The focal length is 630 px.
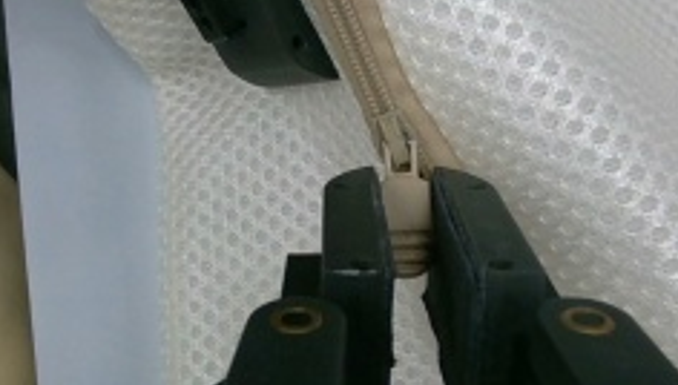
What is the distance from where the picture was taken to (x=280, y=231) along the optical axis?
0.443 feet

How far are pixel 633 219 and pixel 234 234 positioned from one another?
86mm

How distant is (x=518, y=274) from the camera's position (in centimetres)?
7.0

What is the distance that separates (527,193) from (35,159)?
12.7cm

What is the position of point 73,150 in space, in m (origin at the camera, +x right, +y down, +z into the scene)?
(-0.069, -0.011, 0.162)

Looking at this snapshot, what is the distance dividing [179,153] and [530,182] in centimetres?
9.2

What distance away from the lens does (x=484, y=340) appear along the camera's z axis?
7.3 cm

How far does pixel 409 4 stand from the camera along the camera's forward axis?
0.10m

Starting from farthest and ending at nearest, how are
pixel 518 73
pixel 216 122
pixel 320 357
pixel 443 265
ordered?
pixel 216 122, pixel 518 73, pixel 443 265, pixel 320 357

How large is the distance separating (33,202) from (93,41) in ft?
0.15

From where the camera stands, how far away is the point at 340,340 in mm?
64

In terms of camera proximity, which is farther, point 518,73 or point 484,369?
point 518,73

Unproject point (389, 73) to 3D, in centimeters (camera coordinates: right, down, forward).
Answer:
(0.8, -1.8, 9.6)

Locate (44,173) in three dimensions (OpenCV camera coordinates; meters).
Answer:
(-0.076, -0.005, 0.162)

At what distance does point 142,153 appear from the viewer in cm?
16.0

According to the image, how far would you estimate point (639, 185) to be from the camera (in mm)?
99

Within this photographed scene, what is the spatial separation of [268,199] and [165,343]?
0.146ft

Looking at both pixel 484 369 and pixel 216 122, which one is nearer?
pixel 484 369

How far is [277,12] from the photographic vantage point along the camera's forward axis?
112 mm

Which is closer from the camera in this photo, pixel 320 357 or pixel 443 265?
pixel 320 357

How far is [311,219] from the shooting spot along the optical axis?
12.7 centimetres

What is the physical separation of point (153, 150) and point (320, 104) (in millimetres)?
55

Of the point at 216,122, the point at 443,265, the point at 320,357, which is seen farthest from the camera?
the point at 216,122
